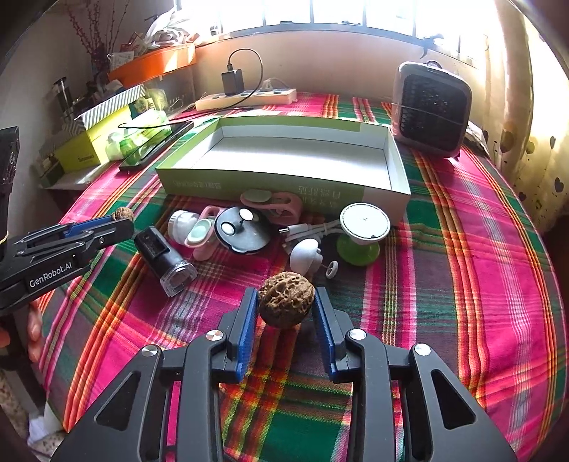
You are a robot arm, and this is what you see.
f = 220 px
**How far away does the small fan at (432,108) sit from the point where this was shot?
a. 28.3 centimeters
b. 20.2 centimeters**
b

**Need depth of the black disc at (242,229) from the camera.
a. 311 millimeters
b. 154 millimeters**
b

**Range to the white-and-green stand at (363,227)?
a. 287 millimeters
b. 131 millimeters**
b

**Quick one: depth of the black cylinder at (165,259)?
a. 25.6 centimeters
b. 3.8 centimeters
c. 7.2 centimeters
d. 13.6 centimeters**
d

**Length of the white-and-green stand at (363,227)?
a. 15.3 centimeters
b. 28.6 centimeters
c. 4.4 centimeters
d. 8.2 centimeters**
c

